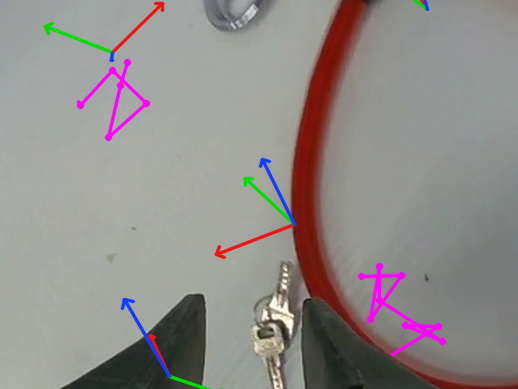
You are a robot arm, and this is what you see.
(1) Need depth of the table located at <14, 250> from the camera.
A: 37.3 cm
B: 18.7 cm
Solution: A
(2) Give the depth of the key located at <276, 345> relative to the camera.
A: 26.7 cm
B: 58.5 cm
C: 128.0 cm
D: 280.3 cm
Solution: A
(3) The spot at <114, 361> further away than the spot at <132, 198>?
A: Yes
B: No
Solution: B
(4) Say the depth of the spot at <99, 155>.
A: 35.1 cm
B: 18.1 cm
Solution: A
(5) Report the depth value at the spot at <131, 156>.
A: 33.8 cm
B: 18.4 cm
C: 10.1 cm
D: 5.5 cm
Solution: A
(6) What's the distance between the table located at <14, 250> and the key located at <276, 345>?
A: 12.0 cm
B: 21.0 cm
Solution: B
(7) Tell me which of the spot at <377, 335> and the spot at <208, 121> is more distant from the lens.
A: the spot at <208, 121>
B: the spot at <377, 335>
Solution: A
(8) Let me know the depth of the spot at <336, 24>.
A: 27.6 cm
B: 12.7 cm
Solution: A
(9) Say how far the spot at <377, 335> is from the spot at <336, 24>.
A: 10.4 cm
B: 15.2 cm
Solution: B
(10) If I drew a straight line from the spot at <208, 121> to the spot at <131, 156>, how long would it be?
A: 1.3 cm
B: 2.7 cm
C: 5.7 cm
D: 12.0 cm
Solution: C
